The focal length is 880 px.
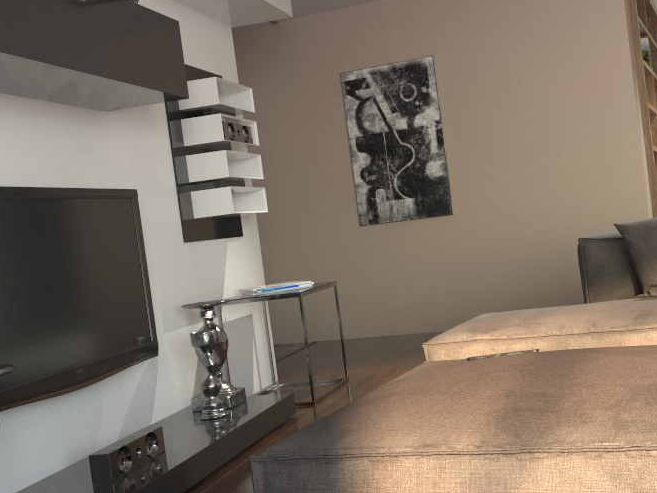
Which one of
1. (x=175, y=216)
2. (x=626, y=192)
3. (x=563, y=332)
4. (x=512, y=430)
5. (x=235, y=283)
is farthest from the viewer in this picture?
(x=626, y=192)

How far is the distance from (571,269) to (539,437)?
4.56 metres

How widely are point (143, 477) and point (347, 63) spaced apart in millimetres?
4347

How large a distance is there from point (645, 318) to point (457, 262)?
3460 millimetres

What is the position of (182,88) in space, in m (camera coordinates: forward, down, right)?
(3.71, -0.65, -0.59)

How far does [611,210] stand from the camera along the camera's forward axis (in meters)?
5.88

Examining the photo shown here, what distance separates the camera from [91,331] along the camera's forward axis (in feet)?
11.0

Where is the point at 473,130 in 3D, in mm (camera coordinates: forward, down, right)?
(6292, -840, 1048)

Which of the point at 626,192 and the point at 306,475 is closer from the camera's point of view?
the point at 306,475

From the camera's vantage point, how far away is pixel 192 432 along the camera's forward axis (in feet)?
11.8

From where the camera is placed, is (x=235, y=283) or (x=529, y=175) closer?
(x=235, y=283)

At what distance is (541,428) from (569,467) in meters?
0.12

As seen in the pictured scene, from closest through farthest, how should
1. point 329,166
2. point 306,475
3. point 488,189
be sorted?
point 306,475
point 488,189
point 329,166

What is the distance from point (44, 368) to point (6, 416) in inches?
7.8

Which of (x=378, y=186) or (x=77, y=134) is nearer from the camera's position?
(x=77, y=134)

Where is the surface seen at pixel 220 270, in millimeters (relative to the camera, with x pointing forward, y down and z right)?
(4754, 127, -560)

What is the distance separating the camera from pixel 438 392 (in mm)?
2048

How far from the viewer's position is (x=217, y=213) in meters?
4.47

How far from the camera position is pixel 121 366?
3491mm

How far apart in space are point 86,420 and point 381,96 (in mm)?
3792

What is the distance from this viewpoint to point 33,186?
3.35 m

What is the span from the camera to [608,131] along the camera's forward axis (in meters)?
5.85

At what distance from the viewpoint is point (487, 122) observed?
624 cm
